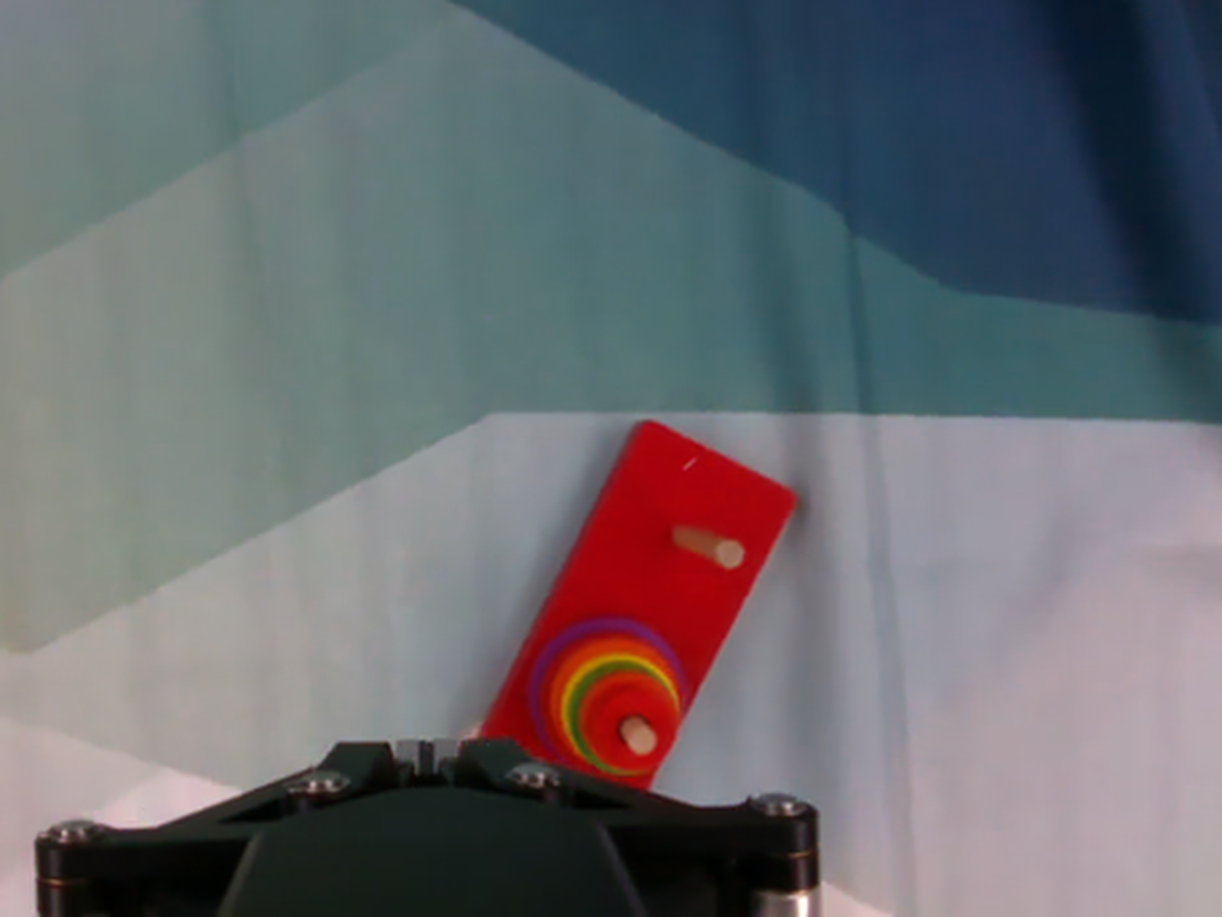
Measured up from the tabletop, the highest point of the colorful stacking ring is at 7 cm.
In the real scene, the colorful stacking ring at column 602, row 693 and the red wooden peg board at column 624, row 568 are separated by 5 cm, point to point.
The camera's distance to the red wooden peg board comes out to 40 cm.
